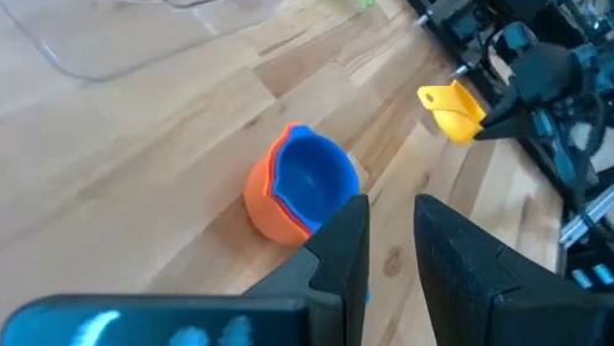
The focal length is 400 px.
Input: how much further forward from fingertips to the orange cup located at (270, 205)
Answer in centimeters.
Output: 16.4 centimeters.
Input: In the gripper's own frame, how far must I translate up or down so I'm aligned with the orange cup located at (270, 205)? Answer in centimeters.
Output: It's 8.7 centimeters down.
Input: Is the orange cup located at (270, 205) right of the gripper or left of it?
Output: Left, no doubt.
